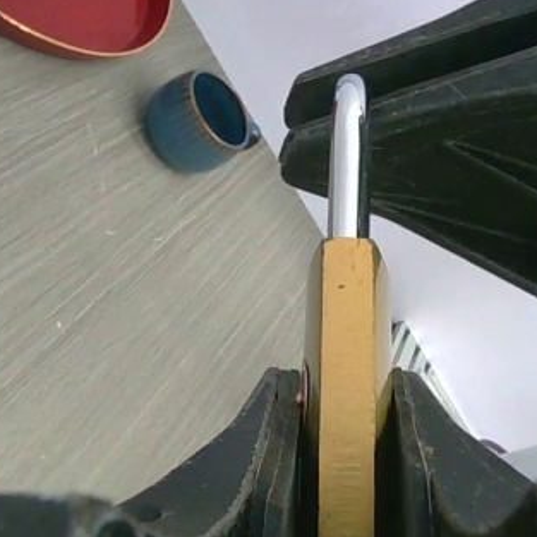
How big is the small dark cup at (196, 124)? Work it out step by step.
Physical size ≈ 8.1 cm
Edges: (170, 83), (222, 164)
Size in the image = √((222 − 170)² + (164 − 83)²) = 96 px
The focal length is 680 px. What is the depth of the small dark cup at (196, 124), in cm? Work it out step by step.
Distance from the camera = focal length × physical size / size in the image = 680 × 8.1 / 96 = 57.4 cm
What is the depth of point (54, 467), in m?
0.427
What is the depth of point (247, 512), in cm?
7.5
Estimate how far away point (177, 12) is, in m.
0.701
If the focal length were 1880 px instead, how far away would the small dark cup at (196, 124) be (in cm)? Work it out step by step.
Distance from the camera = focal length × physical size / size in the image = 1880 × 8.1 / 96 = 158.6 cm
